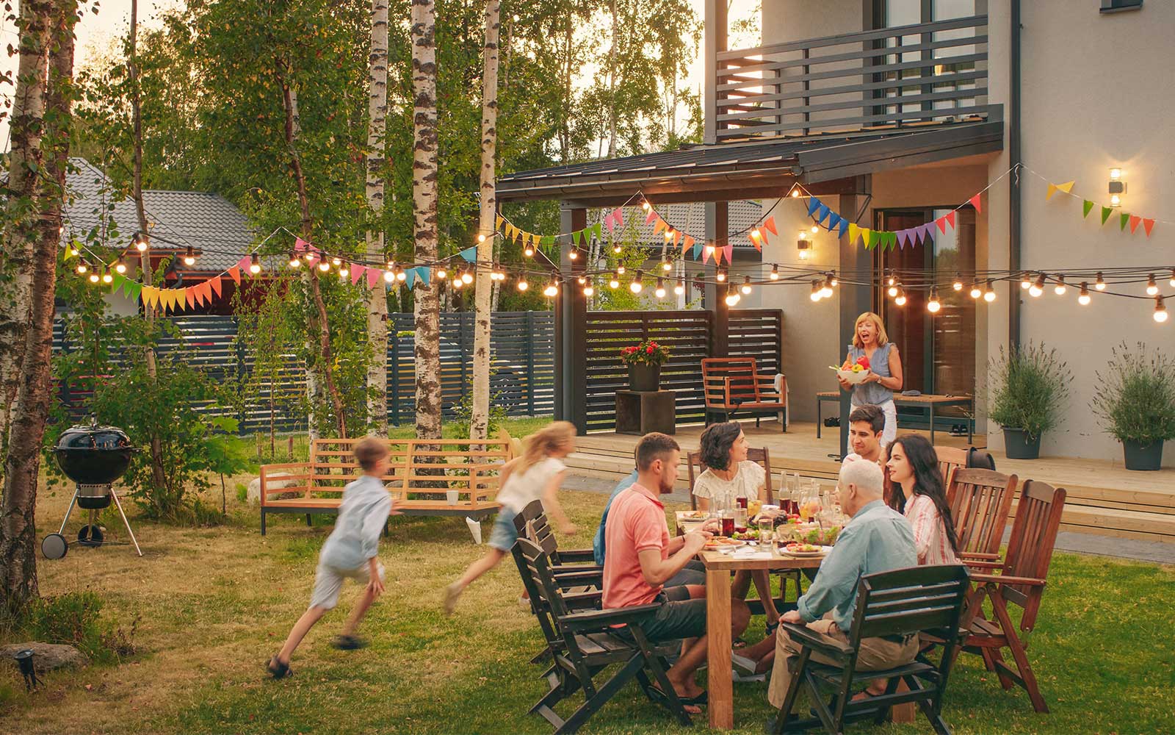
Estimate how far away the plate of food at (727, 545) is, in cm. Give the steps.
Edges: (705, 543), (743, 546)
Real size ≈ 19.1 cm
Apparent size = √((743 - 705)² + (546 - 543)²) = 38 px
Focal length ≈ 1150 px
Distance = focal length · real size / apparent size = 1150 · 19.1 / 38 = 578.0 cm
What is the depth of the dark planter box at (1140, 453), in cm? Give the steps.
Edges: (1123, 455), (1162, 455)
Real size ≈ 37.2 cm
Apparent size = 1162 - 1123 = 39 px
Distance = focal length · real size / apparent size = 1150 · 37.2 / 39 = 1096.9 cm
